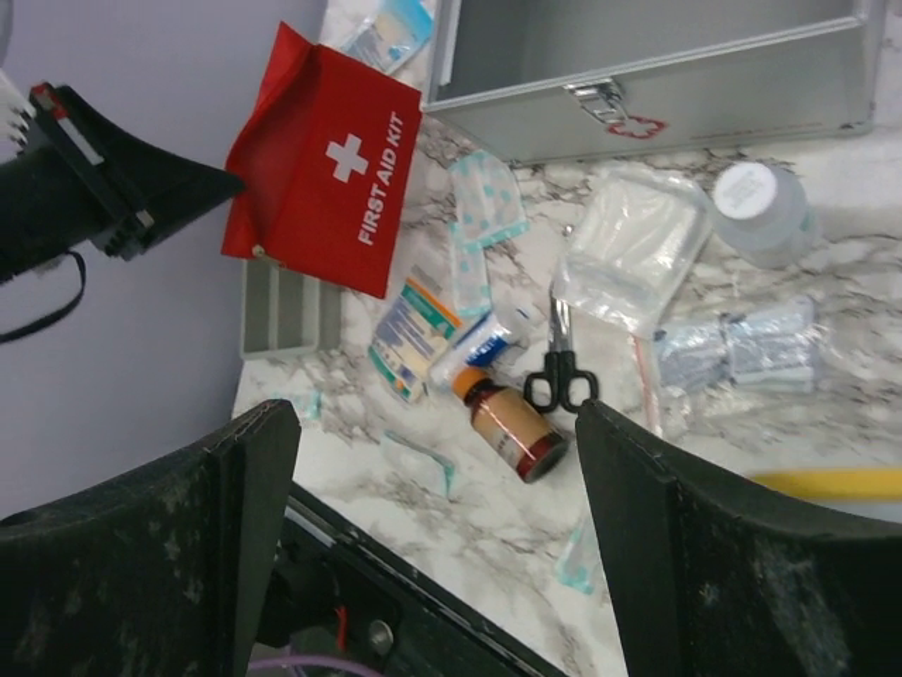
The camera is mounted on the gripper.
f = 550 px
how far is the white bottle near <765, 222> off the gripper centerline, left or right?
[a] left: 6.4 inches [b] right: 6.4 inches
b

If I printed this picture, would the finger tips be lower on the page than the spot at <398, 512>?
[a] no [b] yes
a

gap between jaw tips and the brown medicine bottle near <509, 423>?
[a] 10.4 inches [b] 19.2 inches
a

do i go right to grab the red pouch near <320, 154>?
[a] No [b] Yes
a

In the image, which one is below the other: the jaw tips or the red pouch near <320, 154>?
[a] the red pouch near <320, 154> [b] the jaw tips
b

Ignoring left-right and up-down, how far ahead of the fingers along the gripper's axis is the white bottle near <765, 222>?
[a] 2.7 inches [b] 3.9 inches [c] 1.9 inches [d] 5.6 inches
d

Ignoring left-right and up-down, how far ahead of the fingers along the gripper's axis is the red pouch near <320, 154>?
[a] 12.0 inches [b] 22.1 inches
a

